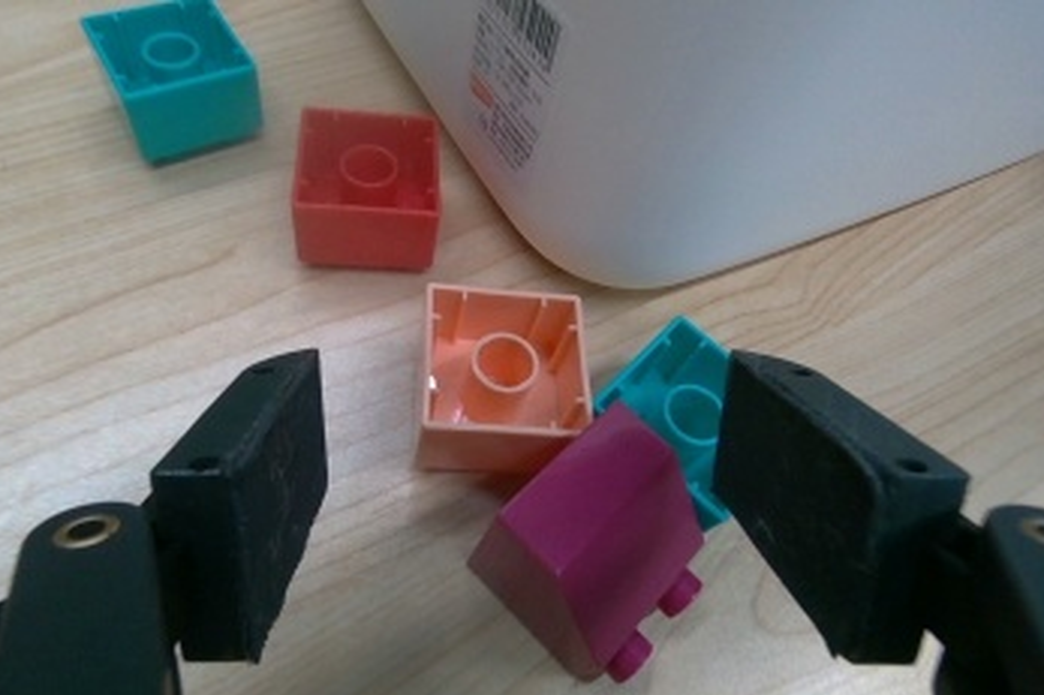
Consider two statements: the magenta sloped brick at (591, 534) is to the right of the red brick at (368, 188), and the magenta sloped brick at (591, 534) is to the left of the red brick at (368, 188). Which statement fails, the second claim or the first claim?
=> The second claim.
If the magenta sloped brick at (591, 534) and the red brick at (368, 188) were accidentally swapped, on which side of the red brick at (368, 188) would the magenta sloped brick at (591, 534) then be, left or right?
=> Left.
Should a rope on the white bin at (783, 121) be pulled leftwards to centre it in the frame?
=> Yes.
